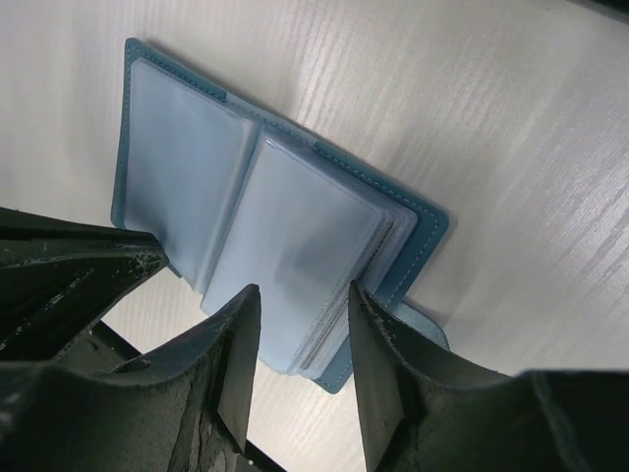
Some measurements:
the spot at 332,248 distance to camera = 14.6 cm
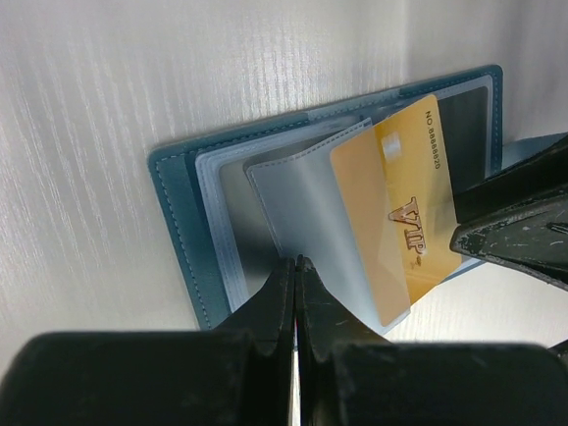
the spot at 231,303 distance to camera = 15.1 cm
